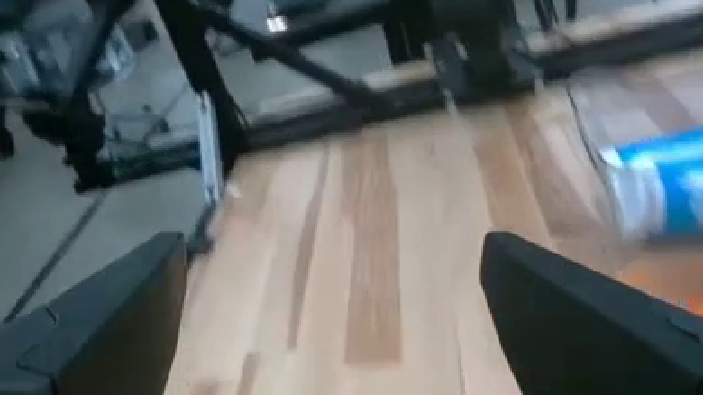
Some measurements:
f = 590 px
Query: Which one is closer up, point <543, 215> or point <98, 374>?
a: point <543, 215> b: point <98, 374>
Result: b
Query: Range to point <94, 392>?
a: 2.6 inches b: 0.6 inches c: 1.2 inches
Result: a
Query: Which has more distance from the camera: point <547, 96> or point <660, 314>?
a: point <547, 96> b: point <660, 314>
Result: a
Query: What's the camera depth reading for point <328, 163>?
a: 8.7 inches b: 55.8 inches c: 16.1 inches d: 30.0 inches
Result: d
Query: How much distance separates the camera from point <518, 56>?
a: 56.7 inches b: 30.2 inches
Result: b
